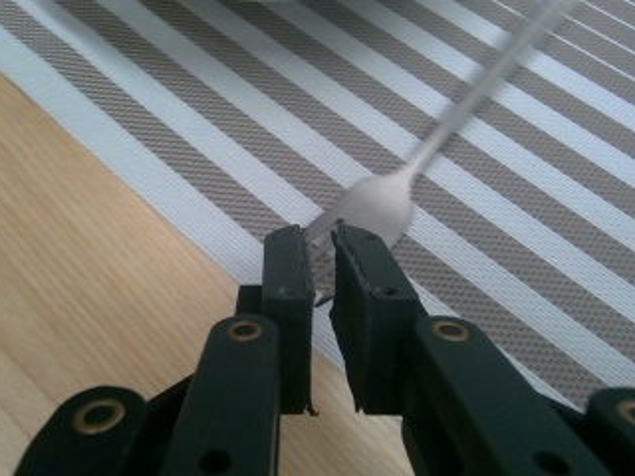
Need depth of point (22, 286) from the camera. 12.8 centimeters
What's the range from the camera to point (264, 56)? 16.7 centimeters
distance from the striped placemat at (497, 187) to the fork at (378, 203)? 4.3 centimeters
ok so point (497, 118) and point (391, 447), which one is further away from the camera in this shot point (497, 118)
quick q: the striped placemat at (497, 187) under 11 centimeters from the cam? no
